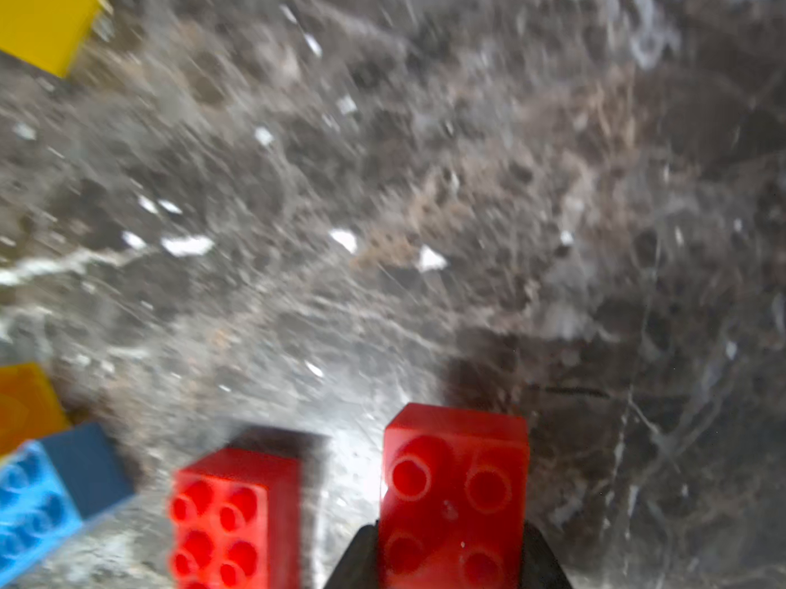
Prompt: If the yellow lego brick @ column 30, row 16 were slid left in the camera's view with the gripper held still, would the two get closer?
Response: No.

Prompt: If the goal is to get the yellow lego brick @ column 30, row 16 farther from the photo's vertical midline, should I tap its right or left side?
Response: Right.

Prompt: From the camera's view, which side of the red lego brick @ column 454, row 458 should I push, right or left, to slide it away from the blue brick @ column 18, row 516?
Response: Left.

Prompt: If the robot pushed the blue brick @ column 18, row 516 sideways toward the red lego brick @ column 454, row 458, would it push to the right or left, as seen by the camera?
Response: Right.

Prompt: Is the claim 'the blue brick @ column 18, row 516 is nearer the camera than the red lego brick @ column 454, row 458' false?
Response: Yes.

Prompt: Sorting objects by depth in ascending order, with depth measured from the camera, which comes last, the red lego brick @ column 454, row 458 or the blue brick @ column 18, row 516?
Response: The blue brick.

